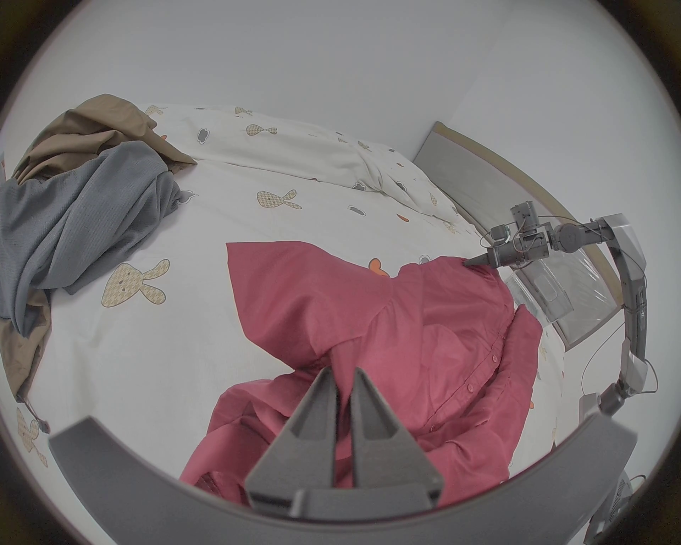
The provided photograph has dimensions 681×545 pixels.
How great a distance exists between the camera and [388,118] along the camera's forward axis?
838mm

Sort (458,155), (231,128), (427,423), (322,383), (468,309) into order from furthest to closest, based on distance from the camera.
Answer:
1. (458,155)
2. (231,128)
3. (468,309)
4. (427,423)
5. (322,383)

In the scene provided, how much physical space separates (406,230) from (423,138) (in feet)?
3.607

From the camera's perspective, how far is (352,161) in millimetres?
457

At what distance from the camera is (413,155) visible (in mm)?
1115

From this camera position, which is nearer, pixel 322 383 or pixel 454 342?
pixel 322 383

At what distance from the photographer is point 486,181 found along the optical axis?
778mm

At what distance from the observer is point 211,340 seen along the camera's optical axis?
136 mm

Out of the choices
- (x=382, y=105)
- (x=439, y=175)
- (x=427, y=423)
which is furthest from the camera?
(x=439, y=175)

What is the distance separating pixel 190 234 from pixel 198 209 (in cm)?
5.9

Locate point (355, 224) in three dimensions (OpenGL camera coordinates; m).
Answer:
(0.030, 0.097, -0.354)

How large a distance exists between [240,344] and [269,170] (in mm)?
399

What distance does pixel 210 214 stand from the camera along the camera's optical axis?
22.9cm

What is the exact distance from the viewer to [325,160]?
0.440 meters

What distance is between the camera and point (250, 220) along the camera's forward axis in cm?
25.1

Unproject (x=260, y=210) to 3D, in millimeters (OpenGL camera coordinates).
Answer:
(-130, 101, -276)

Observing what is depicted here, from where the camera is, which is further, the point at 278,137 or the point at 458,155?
the point at 458,155

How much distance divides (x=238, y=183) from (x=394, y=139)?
42.13 inches

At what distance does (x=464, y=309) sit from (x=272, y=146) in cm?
53.1

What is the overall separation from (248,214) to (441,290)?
0.320 meters

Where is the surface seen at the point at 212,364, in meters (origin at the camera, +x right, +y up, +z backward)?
(-0.107, -0.076, -0.124)

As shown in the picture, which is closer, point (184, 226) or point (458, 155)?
point (184, 226)

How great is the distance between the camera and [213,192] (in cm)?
26.2
